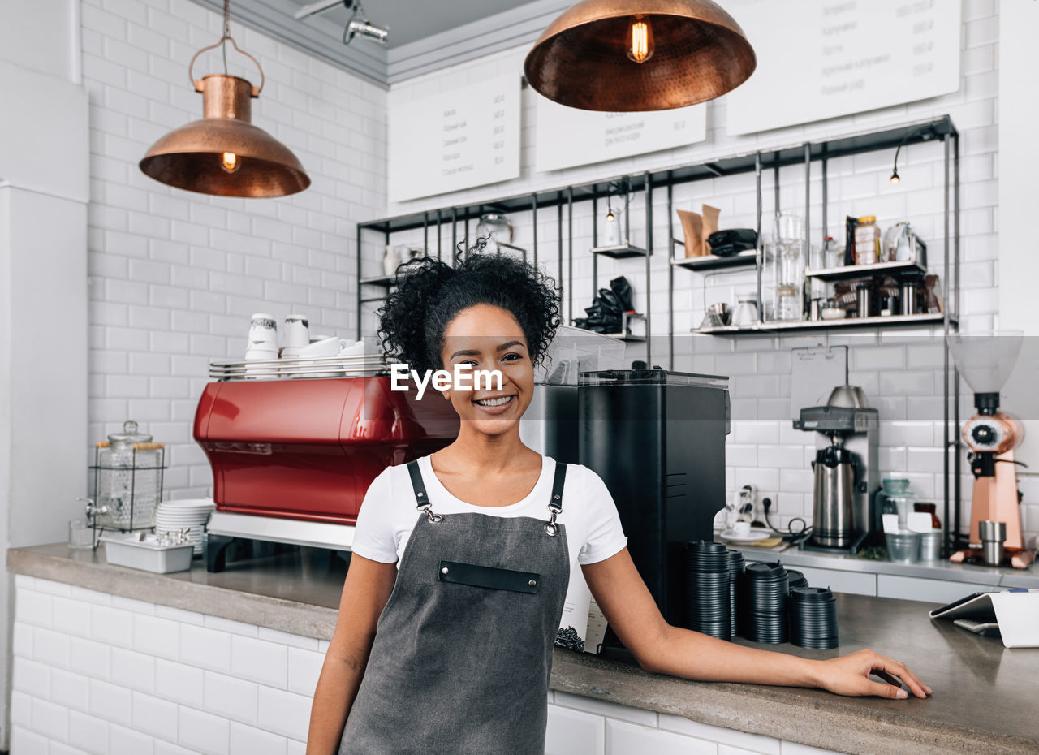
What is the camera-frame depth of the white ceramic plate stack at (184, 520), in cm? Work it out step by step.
Edge pixels: (156, 510), (213, 509)
Real span across the view ≈ 16.8 cm
Span in the image = sqrt((213 - 156)^2 + (510 - 509)^2) = 57 px
Focal length ≈ 810 px
Depth = focal length * real span / span in the image = 810 * 16.8 / 57 = 238.7 cm
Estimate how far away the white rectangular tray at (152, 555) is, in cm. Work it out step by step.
Edge pixels: (99, 540), (192, 558)
Real span across the view ≈ 26.7 cm
Span in the image = sqrt((192 - 99)^2 + (558 - 540)^2) = 95 px
Depth = focal length * real span / span in the image = 810 * 26.7 / 95 = 227.7 cm
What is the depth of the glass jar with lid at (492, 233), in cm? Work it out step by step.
Edge pixels: (494, 213), (494, 253)
Real span across the view ≈ 23.1 cm
Span in the image = 253 - 213 = 40 px
Depth = focal length * real span / span in the image = 810 * 23.1 / 40 = 467.8 cm
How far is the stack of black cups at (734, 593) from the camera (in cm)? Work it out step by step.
Edge pixels: (736, 550), (736, 635)
Real span across the view ≈ 16.0 cm
Span in the image = 635 - 550 = 85 px
Depth = focal length * real span / span in the image = 810 * 16.0 / 85 = 152.5 cm
